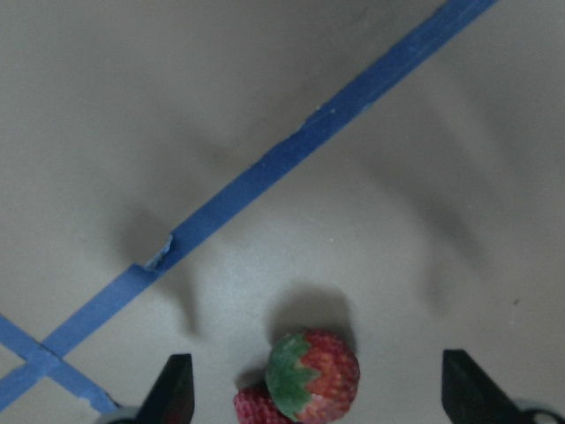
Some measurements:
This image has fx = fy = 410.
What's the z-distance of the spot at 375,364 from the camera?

Maybe 169 mm.

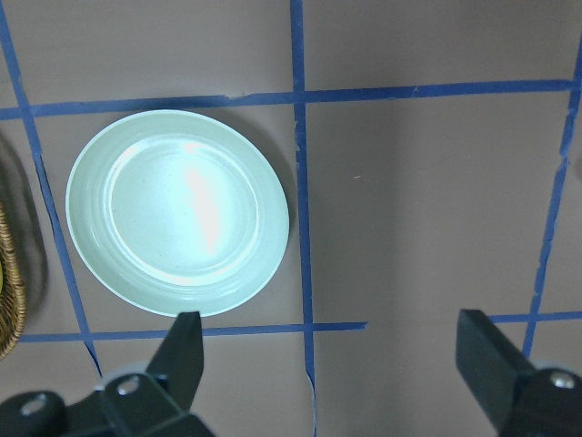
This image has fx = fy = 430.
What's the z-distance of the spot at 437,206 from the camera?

Maybe 400 mm.

